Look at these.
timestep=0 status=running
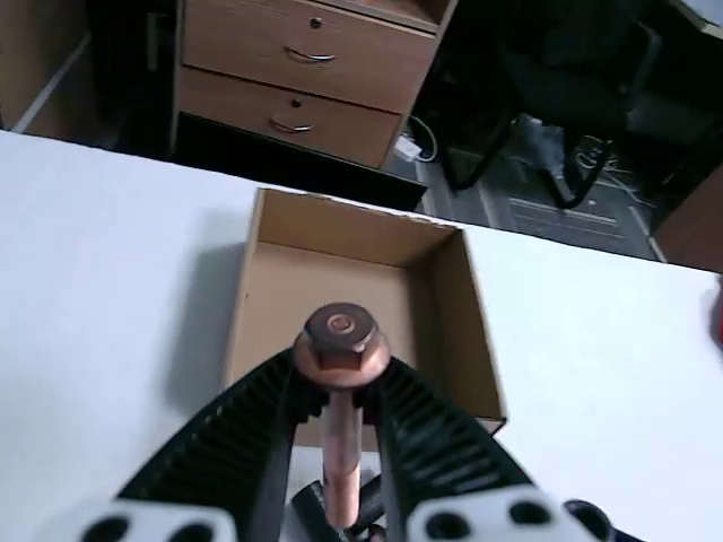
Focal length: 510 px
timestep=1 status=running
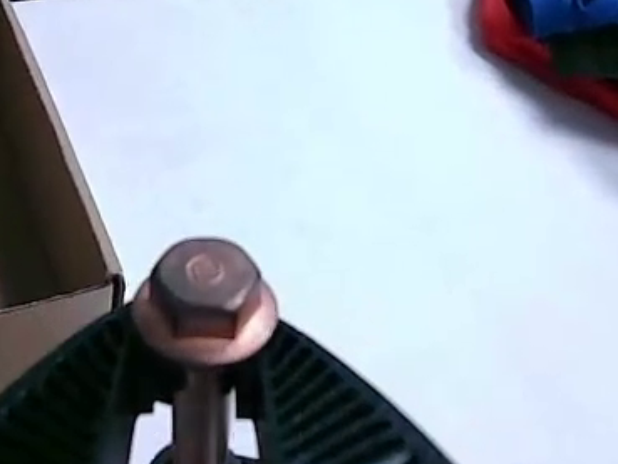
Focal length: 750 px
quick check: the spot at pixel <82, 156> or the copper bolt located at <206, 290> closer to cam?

the copper bolt located at <206, 290>

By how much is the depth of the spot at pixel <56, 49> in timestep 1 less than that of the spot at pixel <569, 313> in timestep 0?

6.7 cm

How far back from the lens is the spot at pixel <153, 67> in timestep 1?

approximately 38.7 cm

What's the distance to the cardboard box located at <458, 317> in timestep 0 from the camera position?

approximately 35.4 cm

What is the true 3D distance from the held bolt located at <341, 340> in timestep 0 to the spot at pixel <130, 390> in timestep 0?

approximately 21.6 cm

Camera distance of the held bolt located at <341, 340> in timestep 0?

approximately 11.5 cm

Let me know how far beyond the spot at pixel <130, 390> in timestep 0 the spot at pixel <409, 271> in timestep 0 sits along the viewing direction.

approximately 13.7 cm

